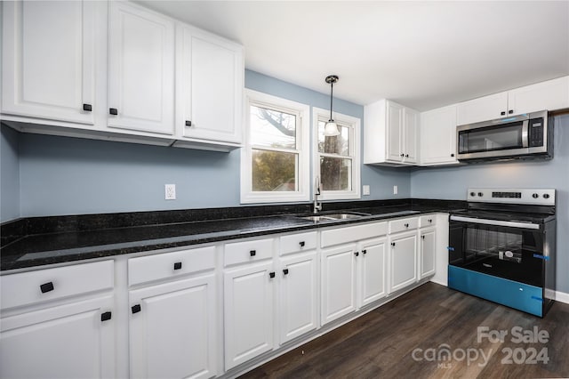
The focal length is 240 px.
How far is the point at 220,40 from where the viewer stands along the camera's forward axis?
1.75 m

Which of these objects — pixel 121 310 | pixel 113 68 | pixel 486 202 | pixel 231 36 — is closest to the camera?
pixel 121 310

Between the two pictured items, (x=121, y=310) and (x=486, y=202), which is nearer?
(x=121, y=310)

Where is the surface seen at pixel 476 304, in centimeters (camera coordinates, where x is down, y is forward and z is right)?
(120, 252, 201)

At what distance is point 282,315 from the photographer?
1701 mm

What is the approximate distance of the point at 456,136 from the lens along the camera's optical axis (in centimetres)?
309

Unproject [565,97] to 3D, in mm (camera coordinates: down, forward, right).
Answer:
(-907, 2373, 2773)

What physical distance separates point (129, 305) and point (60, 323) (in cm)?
25

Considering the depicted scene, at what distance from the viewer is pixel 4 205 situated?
1203 mm

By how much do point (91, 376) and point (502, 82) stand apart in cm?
399

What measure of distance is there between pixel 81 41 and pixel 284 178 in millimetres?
1827

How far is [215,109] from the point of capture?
1.73 meters

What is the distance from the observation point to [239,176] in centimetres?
220

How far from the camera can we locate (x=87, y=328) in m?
1.09

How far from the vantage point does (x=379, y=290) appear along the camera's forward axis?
2379 millimetres

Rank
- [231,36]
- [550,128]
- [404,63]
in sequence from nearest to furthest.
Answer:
[231,36], [404,63], [550,128]

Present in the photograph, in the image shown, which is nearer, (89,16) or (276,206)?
(89,16)

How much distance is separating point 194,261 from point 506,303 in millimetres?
3056

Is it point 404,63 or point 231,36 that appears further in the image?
point 404,63

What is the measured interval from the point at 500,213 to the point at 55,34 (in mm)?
4109

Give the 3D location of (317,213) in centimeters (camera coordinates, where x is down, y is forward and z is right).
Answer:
(26, 255, 35)

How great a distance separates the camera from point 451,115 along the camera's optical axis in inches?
126

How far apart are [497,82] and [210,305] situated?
11.2 ft
